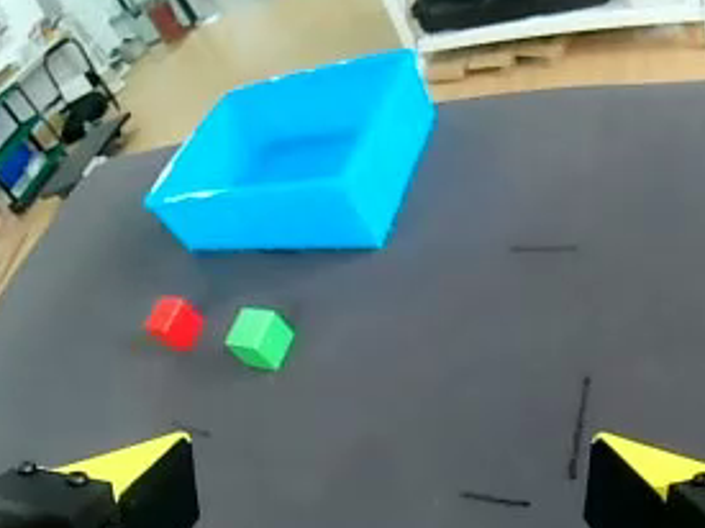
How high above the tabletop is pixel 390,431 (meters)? 0.000 metres
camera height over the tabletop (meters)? 0.268 metres
